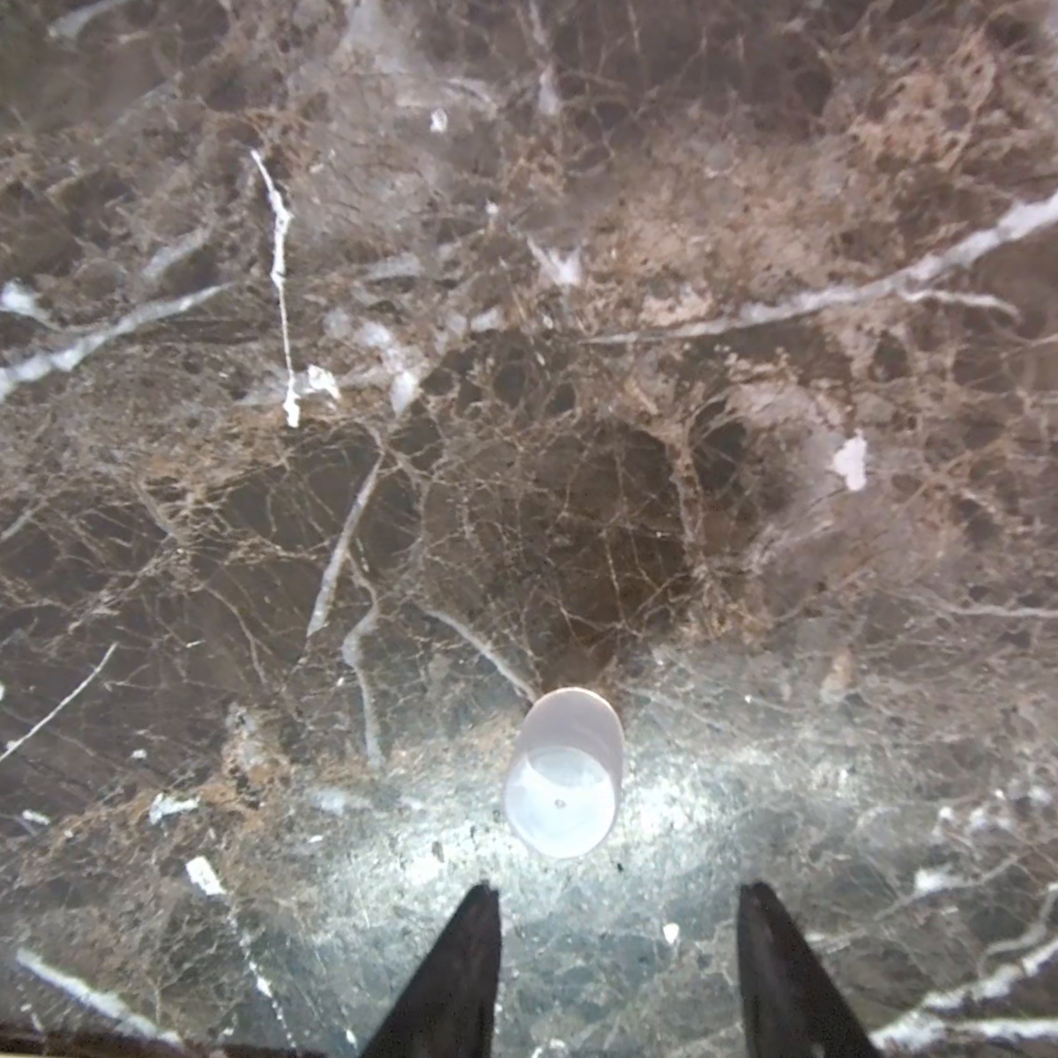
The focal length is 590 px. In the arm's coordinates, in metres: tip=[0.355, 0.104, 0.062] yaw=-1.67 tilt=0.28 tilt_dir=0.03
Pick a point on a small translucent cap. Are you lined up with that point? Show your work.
Small translucent cap: pixel (564, 774)
Where the gripper would land: (614, 756)
Error right in the image ≈ -0.011 m
Error up in the image ≈ -0.002 m
Image right, in the arm's axes = (cos(yaw), sin(yaw)) = (cos(-1.67), sin(-1.67)) = (-0.099, -0.995)
Image up, in the arm's axes = (-sin(yaw), cos(yaw)) = (0.995, -0.099)
Move = error right · image right + error up · image up = -0.011 · (-0.099, -0.995) + (-0.002) · (0.995, -0.099) = (-0.001, 0.011) m
New position = tip + move = (0.355, 0.104) + (-0.001, 0.011) = (0.354, 0.115) m
Distance to move = √((-0.001)² + 0.011²) = 0.011 m
Lined up (within 0.02 m)? 0.011 < 0.02, so yes
